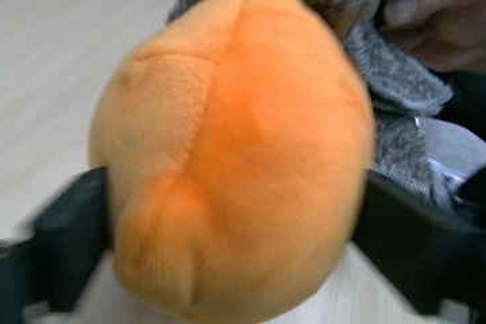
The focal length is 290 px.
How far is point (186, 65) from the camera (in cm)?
7.5
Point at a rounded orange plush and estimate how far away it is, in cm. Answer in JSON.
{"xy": [232, 135], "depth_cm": 6.9}
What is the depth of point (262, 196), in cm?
6.8
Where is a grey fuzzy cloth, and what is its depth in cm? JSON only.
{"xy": [409, 93], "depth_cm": 14.0}
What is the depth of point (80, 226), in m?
0.067
